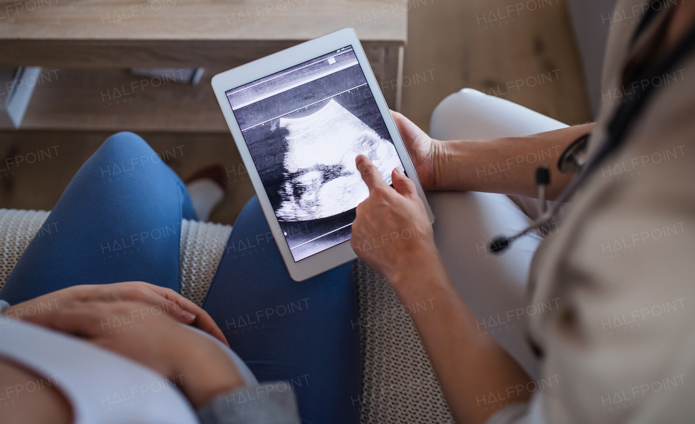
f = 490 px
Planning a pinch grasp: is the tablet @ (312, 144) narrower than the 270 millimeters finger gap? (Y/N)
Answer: Y
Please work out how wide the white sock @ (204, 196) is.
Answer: It's about 8.1 centimeters across.
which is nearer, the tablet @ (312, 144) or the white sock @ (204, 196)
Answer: The tablet is in front.
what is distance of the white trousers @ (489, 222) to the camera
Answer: Its depth is about 52.1 centimeters.
